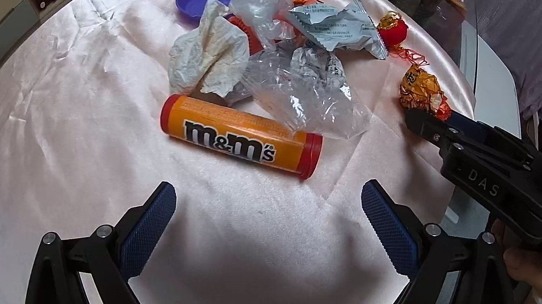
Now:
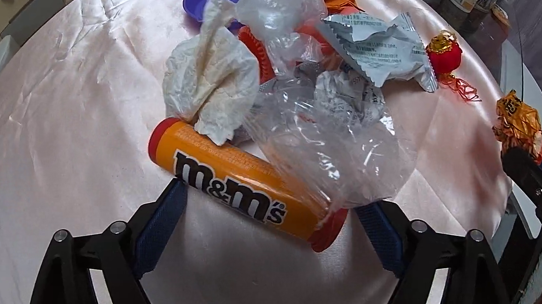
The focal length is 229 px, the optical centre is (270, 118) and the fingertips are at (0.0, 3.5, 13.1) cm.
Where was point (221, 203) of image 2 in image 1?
[225, 153]
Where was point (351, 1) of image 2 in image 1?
out of view
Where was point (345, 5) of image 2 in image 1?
out of view
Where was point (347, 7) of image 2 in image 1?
[309, 0]
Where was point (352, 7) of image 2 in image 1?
[313, 0]
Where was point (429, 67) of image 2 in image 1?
[378, 39]
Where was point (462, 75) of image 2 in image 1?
[410, 46]
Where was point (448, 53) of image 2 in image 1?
[394, 28]
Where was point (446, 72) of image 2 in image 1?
[395, 44]
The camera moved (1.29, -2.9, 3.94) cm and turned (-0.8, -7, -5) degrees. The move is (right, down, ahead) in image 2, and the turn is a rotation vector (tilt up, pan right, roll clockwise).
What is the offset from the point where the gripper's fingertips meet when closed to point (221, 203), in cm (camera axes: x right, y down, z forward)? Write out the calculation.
In image 1: (225, 153)
Lens distortion: too large to triangulate
Estimated depth ≈ 11.4 cm
Right of the camera ≈ -2.6 cm
Down from the camera ≈ 4.5 cm
Offset = (right, down, depth) − fingertips = (-2.6, 4.5, 11.4) − (0.0, 3.5, 13.1) = (-2.6, 1.0, -1.7) cm
Would the fingertips close on that exact spot? maybe
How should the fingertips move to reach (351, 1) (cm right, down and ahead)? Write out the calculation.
In image 1: out of view, so can't triangulate
Estimated depth ≈ 17.1 cm
Right of the camera ≈ 7.0 cm
Down from the camera ≈ -10.2 cm
Offset = (right, down, depth) − fingertips = (7.0, -10.2, 17.1) − (0.0, 3.5, 13.1) = (7.0, -13.7, 4.0) cm
Would the fingertips close on that exact spot? no
